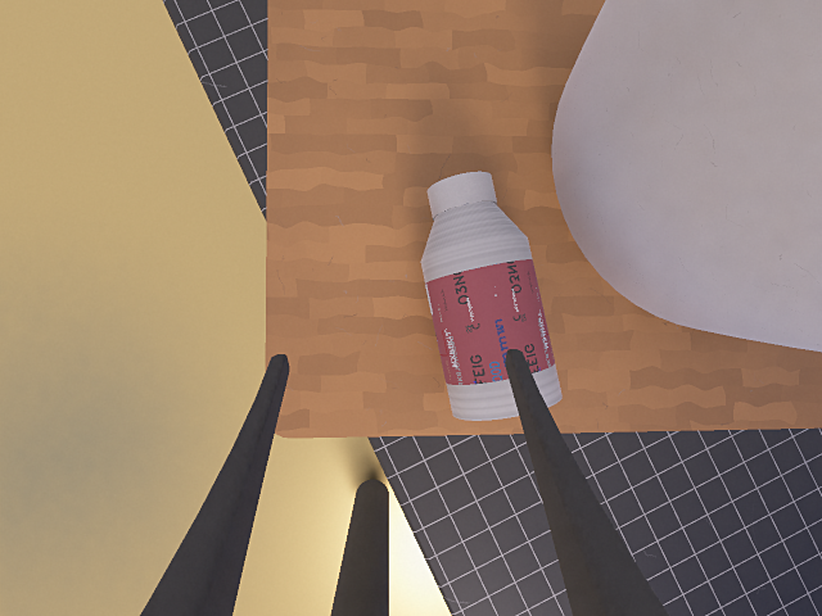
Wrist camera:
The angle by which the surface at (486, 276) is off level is 6°.
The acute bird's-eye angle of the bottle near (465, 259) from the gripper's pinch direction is 79°.
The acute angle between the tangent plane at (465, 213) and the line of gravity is 58°.
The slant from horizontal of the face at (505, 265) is 15°.
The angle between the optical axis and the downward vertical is 4°.
